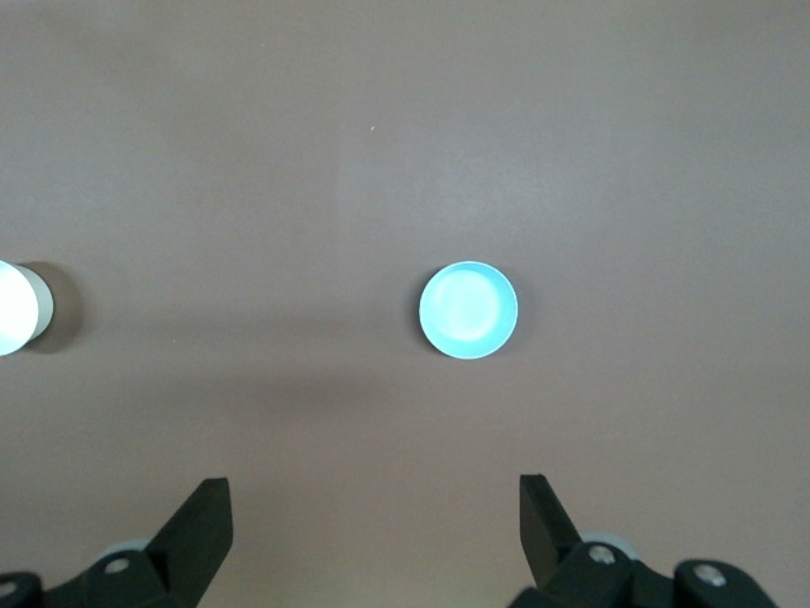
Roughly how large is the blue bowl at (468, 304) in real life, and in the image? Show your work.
Actual size ≈ 12.3 cm
Edges: (468, 261), (468, 359)
Size in pixels = 359 − 261 = 98 px
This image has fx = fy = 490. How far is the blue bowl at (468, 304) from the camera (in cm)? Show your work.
Depth = focal length × actual size / size in pixels = 490 × 12.3 / 98 = 61.5 cm
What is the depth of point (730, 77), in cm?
60.8
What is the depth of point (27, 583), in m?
0.097
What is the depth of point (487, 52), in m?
0.600
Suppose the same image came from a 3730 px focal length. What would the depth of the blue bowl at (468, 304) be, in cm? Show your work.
Depth = focal length × actual size / size in pixels = 3730 × 12.3 / 98 = 468.2 cm
